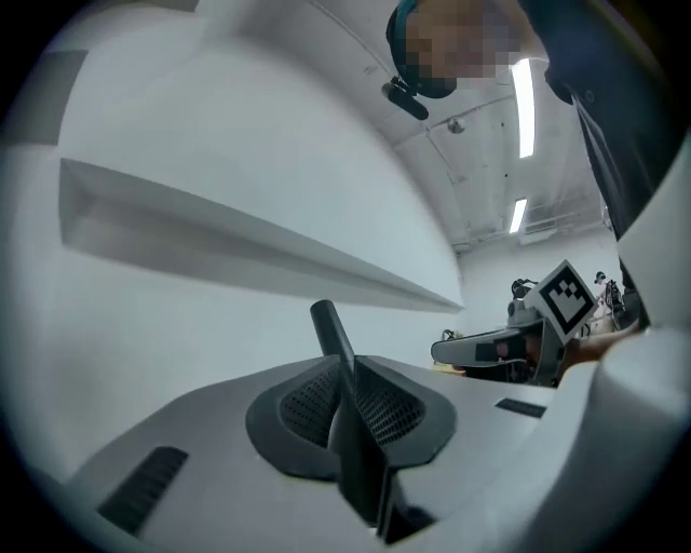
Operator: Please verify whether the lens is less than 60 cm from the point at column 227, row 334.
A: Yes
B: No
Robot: A
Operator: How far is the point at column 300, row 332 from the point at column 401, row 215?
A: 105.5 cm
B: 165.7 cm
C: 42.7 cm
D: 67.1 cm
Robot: A
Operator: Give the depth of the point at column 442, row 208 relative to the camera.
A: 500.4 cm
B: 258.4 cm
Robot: B
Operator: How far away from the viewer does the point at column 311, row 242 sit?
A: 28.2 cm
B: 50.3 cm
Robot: B
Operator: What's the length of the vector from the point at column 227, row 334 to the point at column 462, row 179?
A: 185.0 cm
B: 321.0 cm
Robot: B
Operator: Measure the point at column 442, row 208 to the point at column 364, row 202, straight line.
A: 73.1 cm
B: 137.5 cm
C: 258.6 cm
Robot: C
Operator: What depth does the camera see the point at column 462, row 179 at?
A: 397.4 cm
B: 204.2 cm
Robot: B
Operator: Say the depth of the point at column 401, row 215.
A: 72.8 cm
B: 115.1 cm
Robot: B
